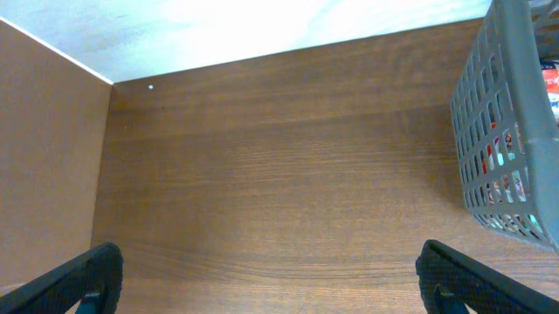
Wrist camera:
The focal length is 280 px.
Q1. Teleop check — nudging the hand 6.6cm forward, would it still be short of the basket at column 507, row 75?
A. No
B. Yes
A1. B. Yes

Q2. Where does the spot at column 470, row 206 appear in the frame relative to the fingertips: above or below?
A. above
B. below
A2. A. above

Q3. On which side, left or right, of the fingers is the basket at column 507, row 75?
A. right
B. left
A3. A. right

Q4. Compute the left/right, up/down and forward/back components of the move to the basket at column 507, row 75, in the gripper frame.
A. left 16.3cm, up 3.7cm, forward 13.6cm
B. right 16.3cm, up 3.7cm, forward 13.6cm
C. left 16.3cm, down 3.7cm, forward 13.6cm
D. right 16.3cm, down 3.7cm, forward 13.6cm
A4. B. right 16.3cm, up 3.7cm, forward 13.6cm

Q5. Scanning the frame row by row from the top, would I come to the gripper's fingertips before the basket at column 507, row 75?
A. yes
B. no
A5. B. no

